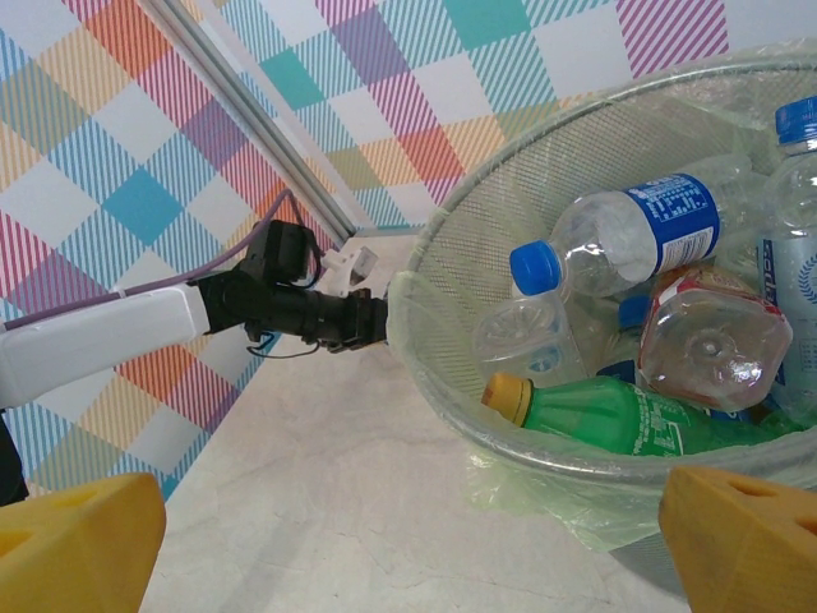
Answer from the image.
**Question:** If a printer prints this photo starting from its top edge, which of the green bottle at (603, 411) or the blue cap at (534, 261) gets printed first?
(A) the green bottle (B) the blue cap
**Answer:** B

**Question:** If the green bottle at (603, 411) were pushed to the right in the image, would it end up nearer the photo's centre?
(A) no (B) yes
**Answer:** A

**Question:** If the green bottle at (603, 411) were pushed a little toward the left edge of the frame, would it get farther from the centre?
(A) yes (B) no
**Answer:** B

